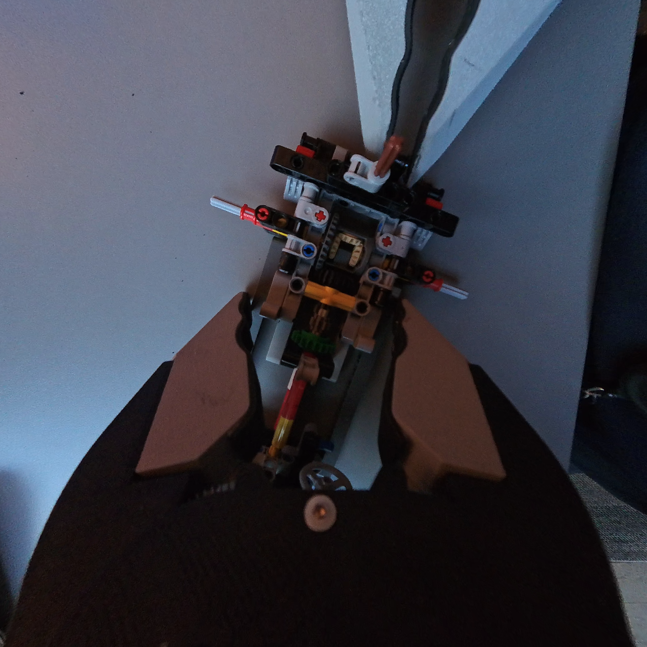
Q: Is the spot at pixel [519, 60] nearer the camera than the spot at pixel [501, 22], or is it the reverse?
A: spot at pixel [501, 22]
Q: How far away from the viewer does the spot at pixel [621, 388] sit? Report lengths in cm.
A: 14
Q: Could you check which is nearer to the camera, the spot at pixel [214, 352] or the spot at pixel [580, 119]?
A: spot at pixel [214, 352]
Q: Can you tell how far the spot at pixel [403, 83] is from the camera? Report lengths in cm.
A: 14
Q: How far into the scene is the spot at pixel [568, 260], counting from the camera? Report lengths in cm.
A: 15
